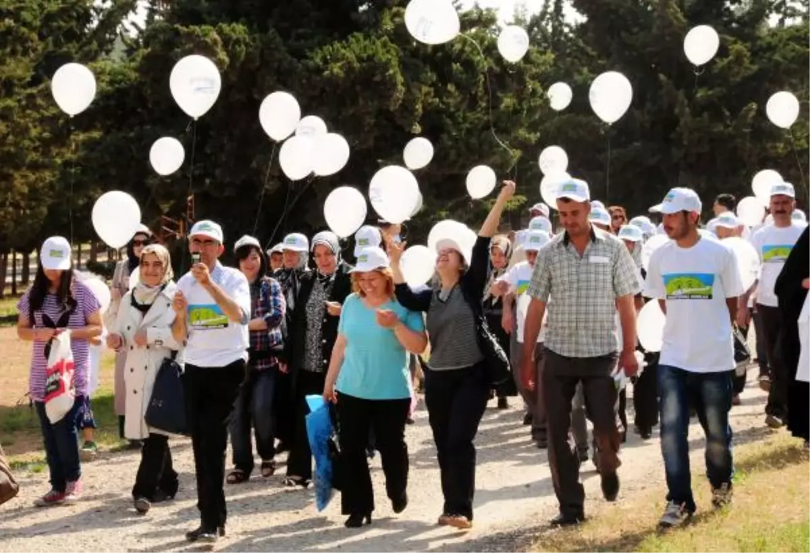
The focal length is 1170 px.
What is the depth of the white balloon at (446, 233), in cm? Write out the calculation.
Opposite edges: (428, 236), (462, 236)
Real span: about 24.4 cm
Span in pixels = 462 - 428 = 34 px
Depth = focal length * real span / span in pixels = 1170 * 24.4 / 34 = 839.6 cm
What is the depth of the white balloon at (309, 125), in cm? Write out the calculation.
Opposite edges: (295, 128), (327, 130)
Real span: about 33.9 cm
Span in pixels = sqrt((327 - 295)^2 + (130 - 128)^2) = 32 px
Depth = focal length * real span / span in pixels = 1170 * 33.9 / 32 = 1239.5 cm
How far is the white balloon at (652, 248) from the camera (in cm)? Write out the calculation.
Opposite edges: (666, 234), (642, 267)
Real span: about 42.2 cm
Span in pixels = sqrt((666 - 642)^2 + (267 - 234)^2) = 41 px
Depth = focal length * real span / span in pixels = 1170 * 42.2 / 41 = 1204.2 cm
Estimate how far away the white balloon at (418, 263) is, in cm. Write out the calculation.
Opposite edges: (418, 244), (418, 287)
Real span: about 31.4 cm
Span in pixels = 287 - 244 = 43 px
Depth = focal length * real span / span in pixels = 1170 * 31.4 / 43 = 854.4 cm
